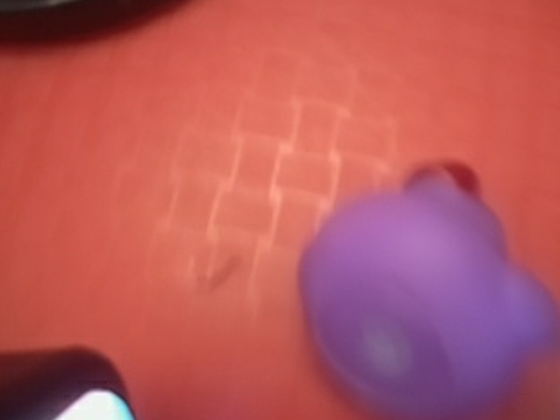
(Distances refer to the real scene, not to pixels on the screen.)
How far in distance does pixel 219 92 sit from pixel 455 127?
0.042 meters

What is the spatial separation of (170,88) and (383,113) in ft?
0.122

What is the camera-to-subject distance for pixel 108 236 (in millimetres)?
99

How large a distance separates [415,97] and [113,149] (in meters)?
0.052

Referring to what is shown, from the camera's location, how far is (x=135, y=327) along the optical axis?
0.311 ft

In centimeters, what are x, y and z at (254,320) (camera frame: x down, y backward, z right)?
(1.7, -9.4, -0.4)

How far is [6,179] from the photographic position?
10.2 cm

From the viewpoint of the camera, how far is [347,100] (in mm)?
102

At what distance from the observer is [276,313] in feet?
0.308

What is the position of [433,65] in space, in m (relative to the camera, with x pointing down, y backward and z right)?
(-0.026, -0.103, 0.027)

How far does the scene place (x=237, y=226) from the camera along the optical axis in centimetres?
9.8

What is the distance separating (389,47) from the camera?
104mm

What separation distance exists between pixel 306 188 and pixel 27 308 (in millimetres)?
47

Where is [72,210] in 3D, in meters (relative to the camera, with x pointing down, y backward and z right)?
(0.000, -0.100, -0.034)

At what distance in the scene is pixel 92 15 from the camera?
0.107 meters

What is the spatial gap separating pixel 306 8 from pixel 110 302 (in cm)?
6.1

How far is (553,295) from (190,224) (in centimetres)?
6.0

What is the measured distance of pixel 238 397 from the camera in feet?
0.300
